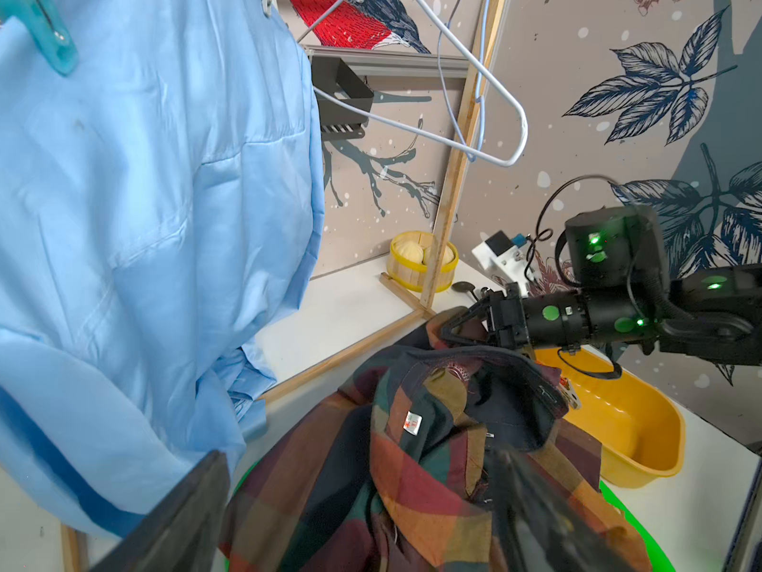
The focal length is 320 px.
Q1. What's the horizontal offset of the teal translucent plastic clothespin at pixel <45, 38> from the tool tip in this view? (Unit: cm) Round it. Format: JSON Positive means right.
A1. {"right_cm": -12}

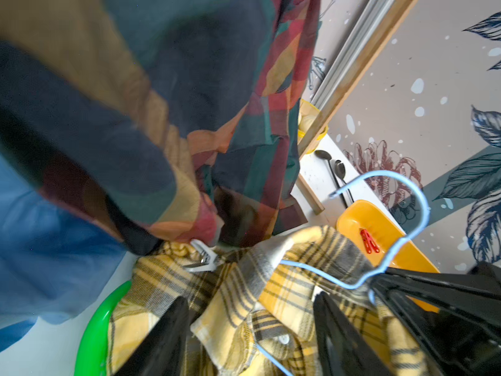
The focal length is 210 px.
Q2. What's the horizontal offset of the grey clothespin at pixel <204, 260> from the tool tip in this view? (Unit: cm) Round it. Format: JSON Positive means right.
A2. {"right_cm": -5}

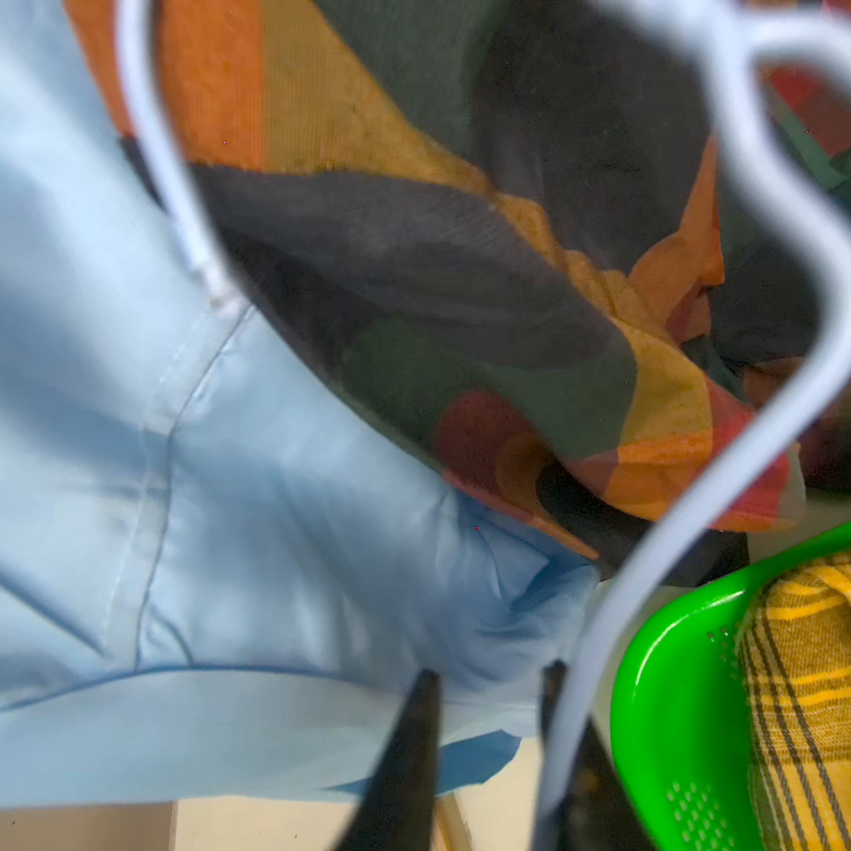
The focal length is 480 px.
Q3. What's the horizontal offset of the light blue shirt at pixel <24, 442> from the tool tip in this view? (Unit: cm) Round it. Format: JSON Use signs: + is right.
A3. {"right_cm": -8}

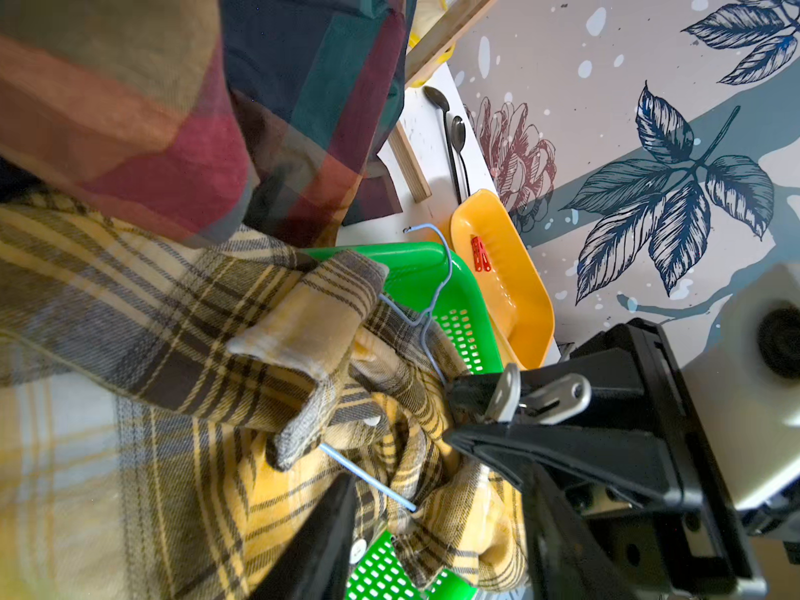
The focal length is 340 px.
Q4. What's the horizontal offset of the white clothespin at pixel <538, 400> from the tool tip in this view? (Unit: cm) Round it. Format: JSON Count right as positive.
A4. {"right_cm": 4}

